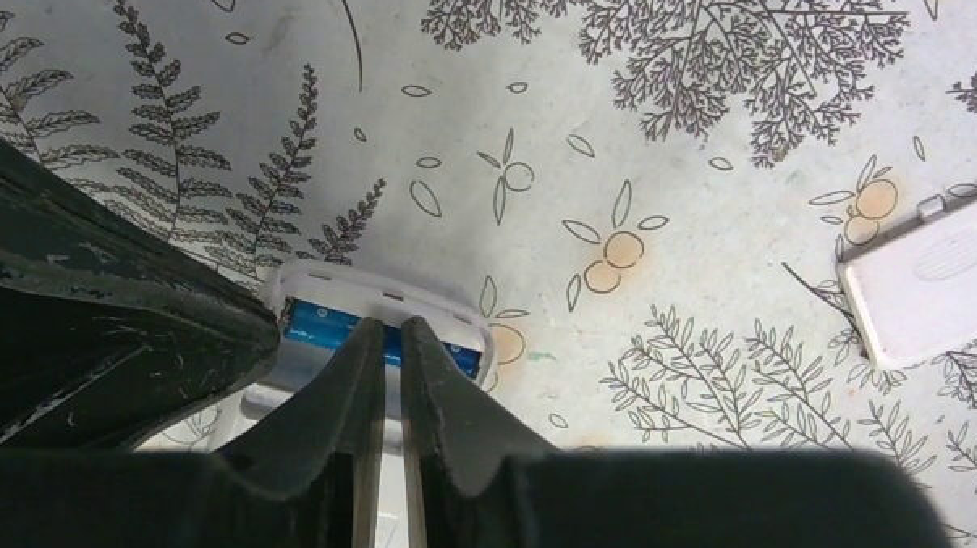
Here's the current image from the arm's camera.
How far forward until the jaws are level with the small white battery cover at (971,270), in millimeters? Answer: 20
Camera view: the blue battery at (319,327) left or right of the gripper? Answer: left
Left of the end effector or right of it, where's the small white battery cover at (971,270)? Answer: right
